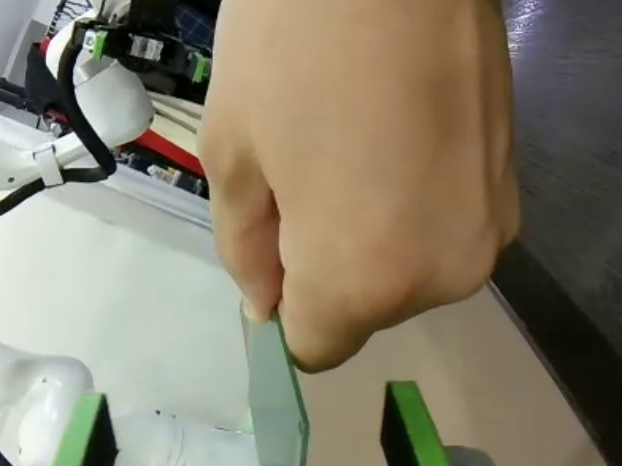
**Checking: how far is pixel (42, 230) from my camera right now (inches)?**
67.3 inches.

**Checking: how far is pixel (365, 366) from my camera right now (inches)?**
21.1 inches.

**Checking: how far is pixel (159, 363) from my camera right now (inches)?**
78.0 inches.

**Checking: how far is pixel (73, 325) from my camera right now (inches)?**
72.7 inches.

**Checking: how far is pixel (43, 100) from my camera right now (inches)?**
68.4 inches.

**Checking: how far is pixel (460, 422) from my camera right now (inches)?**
15.6 inches.

